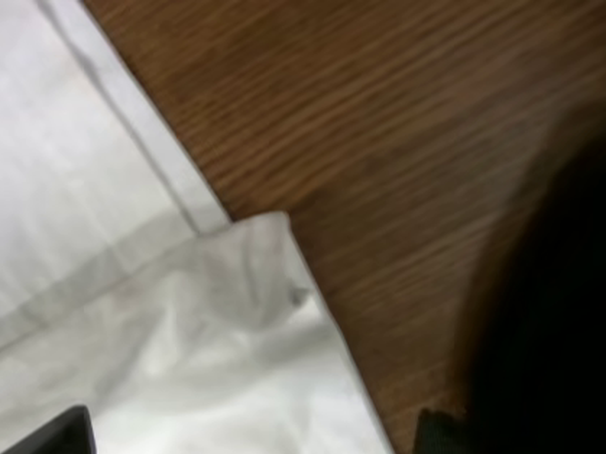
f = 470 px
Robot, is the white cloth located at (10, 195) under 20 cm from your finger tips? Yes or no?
Yes.

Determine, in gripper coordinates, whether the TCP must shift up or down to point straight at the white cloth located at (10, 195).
Up.

